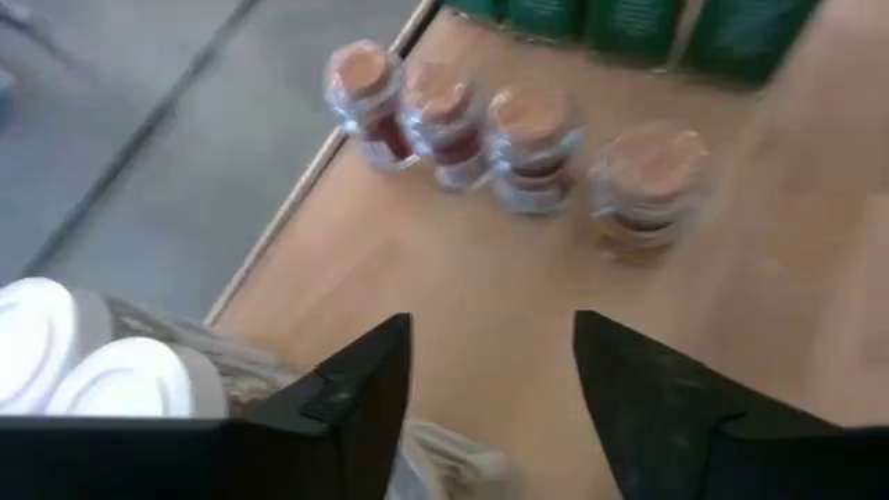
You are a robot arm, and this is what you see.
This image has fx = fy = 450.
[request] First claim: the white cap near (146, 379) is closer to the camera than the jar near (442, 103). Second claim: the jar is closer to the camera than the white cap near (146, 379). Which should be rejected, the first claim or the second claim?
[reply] The second claim.
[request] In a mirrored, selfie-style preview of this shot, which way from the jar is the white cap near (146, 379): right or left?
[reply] Right.
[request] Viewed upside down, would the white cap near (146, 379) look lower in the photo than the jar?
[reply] No.
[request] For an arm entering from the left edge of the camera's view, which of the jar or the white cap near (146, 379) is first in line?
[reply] The white cap.
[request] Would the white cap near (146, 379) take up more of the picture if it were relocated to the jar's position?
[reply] No.
